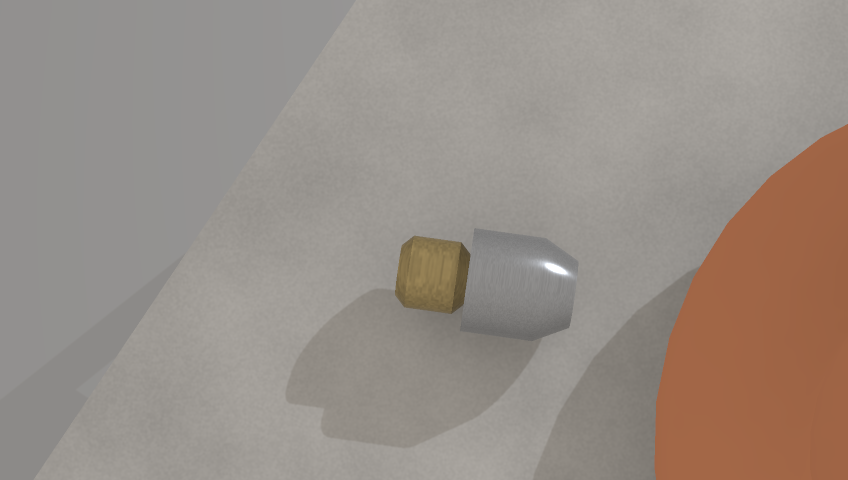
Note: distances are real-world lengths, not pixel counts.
Tell me the distance between the spot at 546,191 and the spot at 412,434.
2.3 inches
Of the spot at 117,42 and the spot at 42,471, which lies nearer to the camera?
the spot at 42,471
How far is the plug at 491,283 to the spot at 95,250?
13.2 inches
